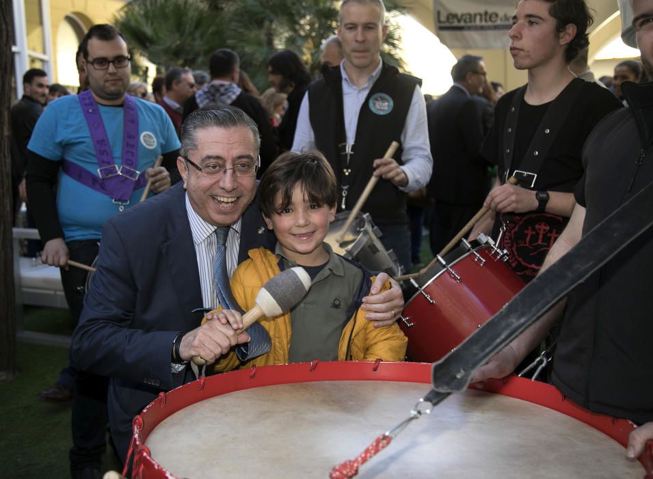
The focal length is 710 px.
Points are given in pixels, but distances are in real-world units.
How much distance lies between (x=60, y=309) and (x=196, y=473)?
215 inches

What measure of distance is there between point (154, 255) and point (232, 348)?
0.40 metres

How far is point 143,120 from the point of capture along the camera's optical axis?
378cm

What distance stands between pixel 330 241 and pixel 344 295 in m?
0.67

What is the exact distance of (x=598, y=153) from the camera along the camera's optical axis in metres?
1.75

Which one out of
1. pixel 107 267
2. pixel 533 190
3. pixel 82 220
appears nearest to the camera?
pixel 107 267

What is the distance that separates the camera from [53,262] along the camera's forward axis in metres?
3.46

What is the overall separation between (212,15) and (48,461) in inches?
553

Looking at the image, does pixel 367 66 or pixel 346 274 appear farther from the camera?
pixel 367 66

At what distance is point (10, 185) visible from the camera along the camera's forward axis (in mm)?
4438

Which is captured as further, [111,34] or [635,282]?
[111,34]

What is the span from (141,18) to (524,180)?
14.6 m

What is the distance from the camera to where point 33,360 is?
16.1 ft

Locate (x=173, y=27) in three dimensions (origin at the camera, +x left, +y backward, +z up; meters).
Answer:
(3.38, -15.70, 4.67)

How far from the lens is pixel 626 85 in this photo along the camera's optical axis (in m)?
1.70

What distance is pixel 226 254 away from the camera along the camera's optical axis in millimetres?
2455

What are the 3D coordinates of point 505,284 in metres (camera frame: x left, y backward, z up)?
(-0.65, -2.58, -0.16)

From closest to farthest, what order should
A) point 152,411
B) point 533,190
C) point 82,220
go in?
point 152,411, point 533,190, point 82,220

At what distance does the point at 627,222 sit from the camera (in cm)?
112

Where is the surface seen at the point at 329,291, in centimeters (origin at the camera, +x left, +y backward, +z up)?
(-1, -237, -17)

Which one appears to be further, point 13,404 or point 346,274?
point 13,404

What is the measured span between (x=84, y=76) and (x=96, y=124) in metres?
0.73

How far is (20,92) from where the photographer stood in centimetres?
1256
